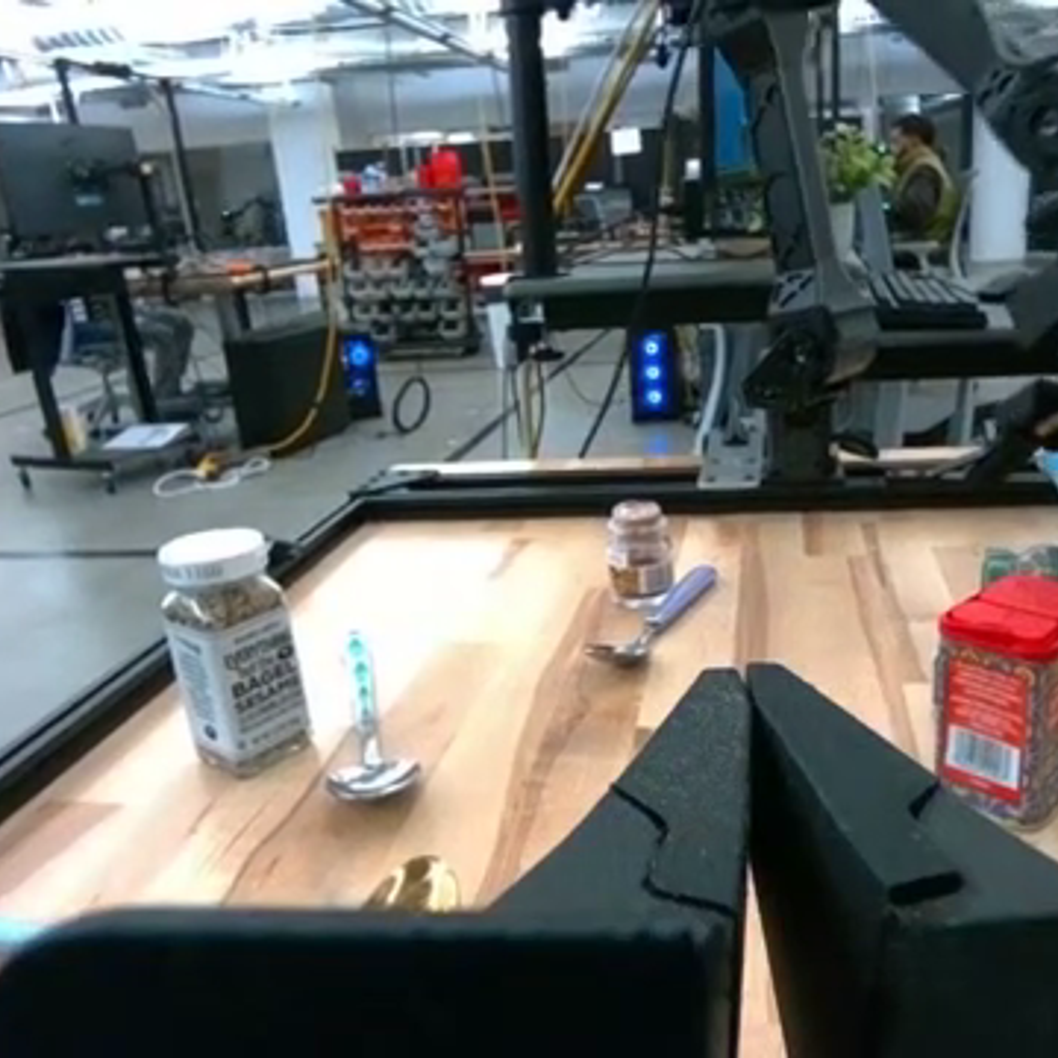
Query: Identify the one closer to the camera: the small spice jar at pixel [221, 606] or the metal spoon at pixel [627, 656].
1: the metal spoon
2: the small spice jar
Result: 2
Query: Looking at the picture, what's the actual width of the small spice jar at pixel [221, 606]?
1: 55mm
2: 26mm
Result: 1
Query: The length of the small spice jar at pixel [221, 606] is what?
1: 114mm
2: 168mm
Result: 1
